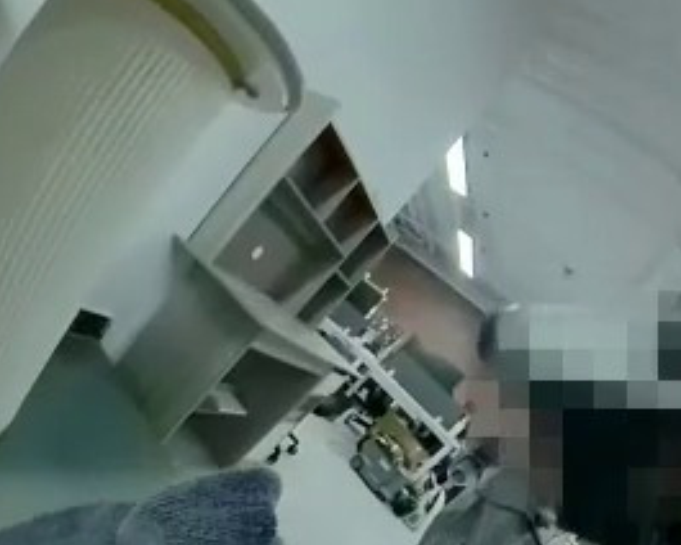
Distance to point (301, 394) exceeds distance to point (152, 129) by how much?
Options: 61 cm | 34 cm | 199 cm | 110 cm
110 cm

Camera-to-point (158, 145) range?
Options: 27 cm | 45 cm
45 cm

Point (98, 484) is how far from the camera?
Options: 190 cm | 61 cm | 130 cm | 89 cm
61 cm

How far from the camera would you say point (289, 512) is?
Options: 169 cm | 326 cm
169 cm

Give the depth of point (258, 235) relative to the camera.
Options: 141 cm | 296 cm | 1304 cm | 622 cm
141 cm

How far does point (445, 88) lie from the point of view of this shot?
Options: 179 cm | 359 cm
179 cm

